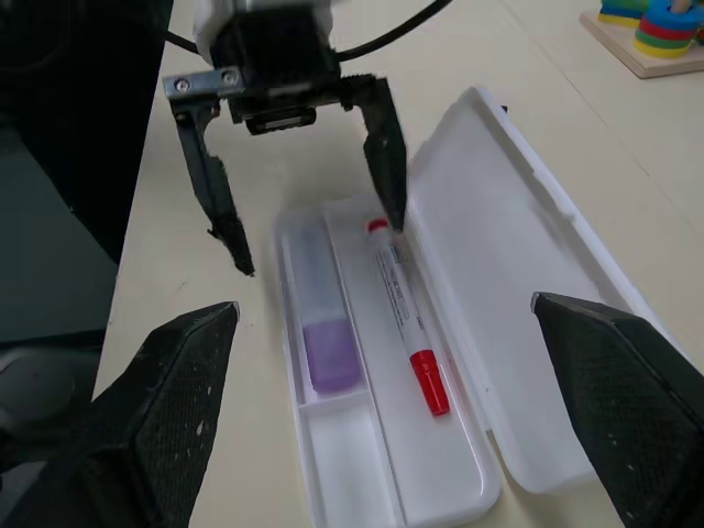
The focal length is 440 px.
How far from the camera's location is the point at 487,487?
205 millimetres

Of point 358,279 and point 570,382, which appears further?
point 358,279

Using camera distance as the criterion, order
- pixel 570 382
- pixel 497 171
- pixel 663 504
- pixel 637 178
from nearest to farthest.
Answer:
pixel 663 504, pixel 570 382, pixel 497 171, pixel 637 178

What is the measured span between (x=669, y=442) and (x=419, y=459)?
0.551 ft

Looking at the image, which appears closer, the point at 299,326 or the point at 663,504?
the point at 663,504

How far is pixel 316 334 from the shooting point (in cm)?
25.0

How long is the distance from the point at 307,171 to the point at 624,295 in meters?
0.237

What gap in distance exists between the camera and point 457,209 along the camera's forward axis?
246 mm

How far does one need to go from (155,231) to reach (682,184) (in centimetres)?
39.6

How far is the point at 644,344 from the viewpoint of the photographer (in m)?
0.069

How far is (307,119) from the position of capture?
229mm

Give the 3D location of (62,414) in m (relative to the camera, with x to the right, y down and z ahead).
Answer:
(-0.241, 0.124, 0.360)

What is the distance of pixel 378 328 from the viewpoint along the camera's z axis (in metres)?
0.252

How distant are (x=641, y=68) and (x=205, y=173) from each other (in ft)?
1.427

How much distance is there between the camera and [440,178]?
25.9 cm

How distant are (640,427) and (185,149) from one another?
0.179 metres

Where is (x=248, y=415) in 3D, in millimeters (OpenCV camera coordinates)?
(-53, 78, 226)

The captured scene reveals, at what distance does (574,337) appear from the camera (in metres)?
0.086

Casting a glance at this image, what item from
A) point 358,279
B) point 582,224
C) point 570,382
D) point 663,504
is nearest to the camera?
point 663,504

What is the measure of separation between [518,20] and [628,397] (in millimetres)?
538

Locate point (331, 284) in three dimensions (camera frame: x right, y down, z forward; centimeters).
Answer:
(-1.1, 1.1, 27.0)

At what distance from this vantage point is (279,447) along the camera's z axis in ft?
0.713

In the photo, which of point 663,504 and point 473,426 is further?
point 473,426
